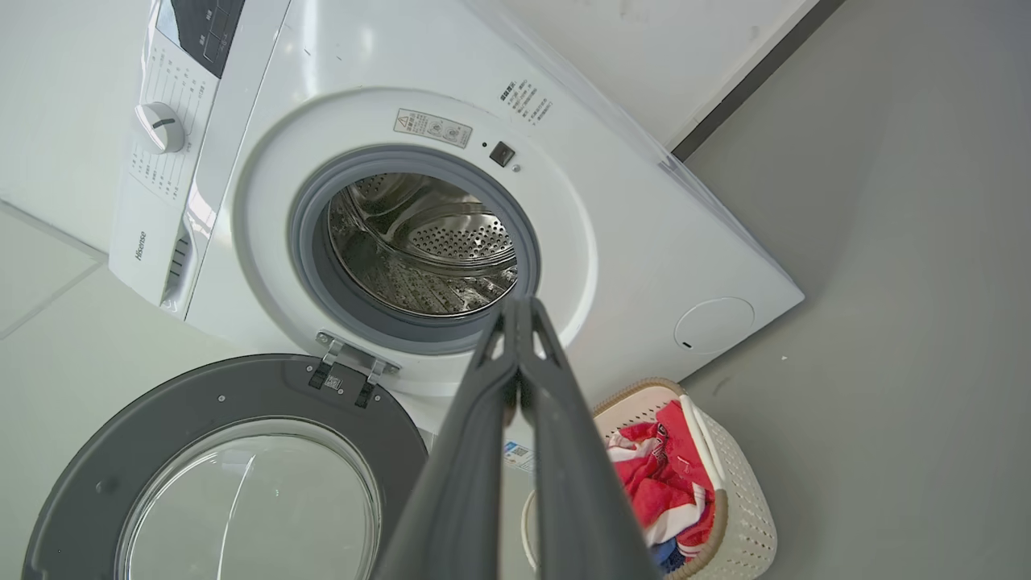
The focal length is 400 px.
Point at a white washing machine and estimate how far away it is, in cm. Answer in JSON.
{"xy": [395, 138], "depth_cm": 44.7}
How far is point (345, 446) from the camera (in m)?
0.576
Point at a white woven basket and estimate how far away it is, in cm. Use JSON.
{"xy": [739, 550], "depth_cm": 39.2}
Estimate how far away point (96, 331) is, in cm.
108.7
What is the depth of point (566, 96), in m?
0.396
